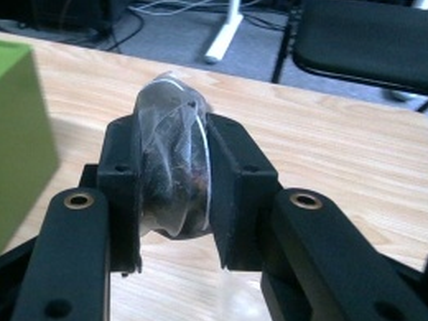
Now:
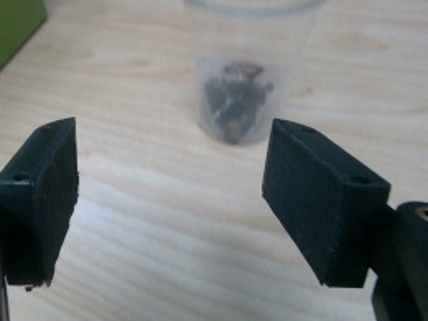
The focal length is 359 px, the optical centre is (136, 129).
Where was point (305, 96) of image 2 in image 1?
hidden
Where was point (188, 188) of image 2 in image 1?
out of view
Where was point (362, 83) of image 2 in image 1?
hidden
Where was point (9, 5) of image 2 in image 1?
[27, 170]
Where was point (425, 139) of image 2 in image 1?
out of view
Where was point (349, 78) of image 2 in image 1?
hidden
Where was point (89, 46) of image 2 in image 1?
hidden
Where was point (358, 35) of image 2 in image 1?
[359, 222]
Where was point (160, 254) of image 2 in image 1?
out of view
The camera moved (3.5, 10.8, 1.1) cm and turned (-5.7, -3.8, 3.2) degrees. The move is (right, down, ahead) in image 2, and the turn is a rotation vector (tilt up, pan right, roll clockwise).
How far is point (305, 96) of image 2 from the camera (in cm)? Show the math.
Match in image 1: hidden, so can't triangulate
Depth ~ 23.4 cm
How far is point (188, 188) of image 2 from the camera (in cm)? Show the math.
Match in image 1: out of view, so can't triangulate
Depth ~ 19.9 cm
